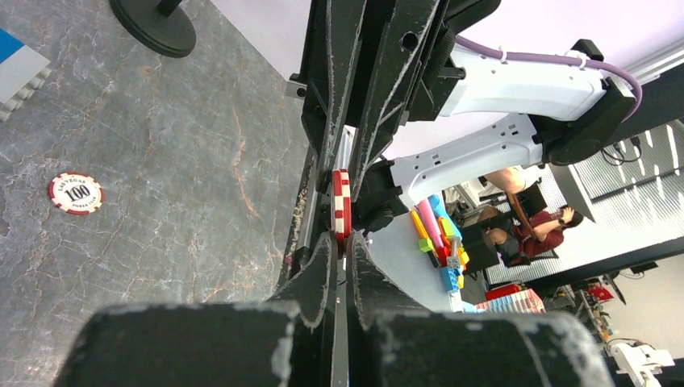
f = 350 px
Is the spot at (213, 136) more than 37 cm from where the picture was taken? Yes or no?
Yes
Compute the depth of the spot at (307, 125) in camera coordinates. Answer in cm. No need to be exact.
20 cm
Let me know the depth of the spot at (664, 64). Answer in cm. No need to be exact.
66 cm
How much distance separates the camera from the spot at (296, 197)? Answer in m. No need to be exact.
0.56 m
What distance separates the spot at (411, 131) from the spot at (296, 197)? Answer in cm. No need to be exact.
38 cm
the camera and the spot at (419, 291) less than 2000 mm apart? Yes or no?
Yes
